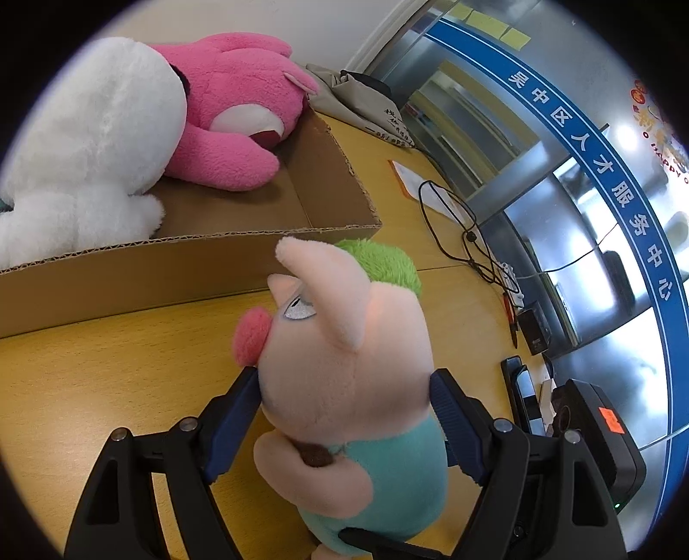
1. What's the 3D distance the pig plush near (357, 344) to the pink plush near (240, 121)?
9.0 inches
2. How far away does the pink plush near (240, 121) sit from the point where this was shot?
7.6 inches
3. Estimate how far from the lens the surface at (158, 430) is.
4.7 inches
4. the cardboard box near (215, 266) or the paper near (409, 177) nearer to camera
The cardboard box
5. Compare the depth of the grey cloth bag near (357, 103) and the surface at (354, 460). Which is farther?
The grey cloth bag near (357, 103)
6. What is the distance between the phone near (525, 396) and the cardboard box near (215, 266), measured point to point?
17.6 inches
